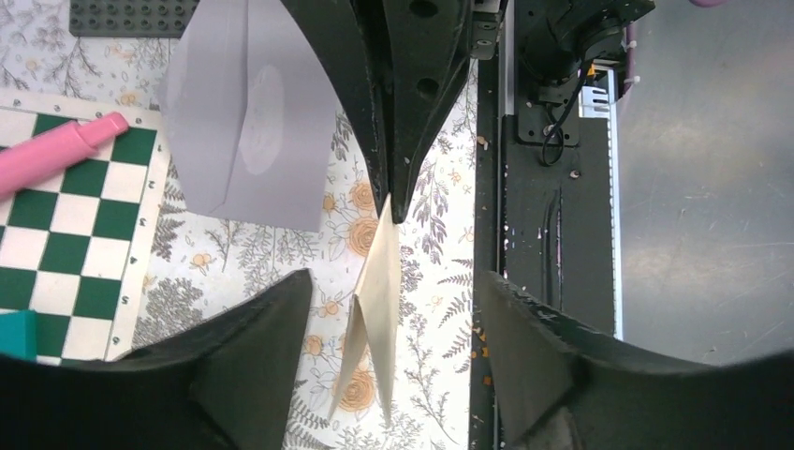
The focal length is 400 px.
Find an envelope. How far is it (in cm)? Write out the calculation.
Location: (249, 102)
Opposite edges: (158, 96), (334, 121)
Span in pixels = sqrt((334 - 158)**2 + (121 - 96)**2) = 178 px
Actual span ~ 16.5 cm
Depth = focal length * actual span / span in pixels = 400 * 16.5 / 178 = 37.1 cm
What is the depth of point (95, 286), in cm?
37.0
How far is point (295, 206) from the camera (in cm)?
39.6
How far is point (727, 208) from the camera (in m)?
0.449
